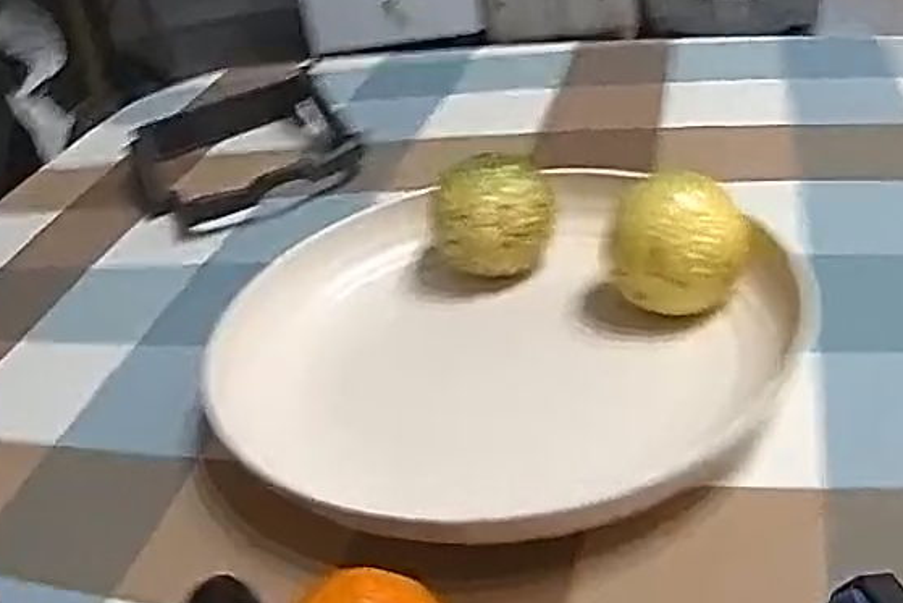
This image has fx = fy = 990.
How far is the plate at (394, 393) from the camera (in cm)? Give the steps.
Real size ≈ 19.9 cm
Edge pixels: (206, 409), (812, 311)
Size in pixels = √((812 - 206)² + (409 - 311)²) = 614 px
Distance from the camera = focal length × real size / size in pixels = 990 × 19.9 / 614 = 32.1 cm
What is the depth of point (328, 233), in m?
0.400
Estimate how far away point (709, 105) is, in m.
0.518
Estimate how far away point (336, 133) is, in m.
0.545
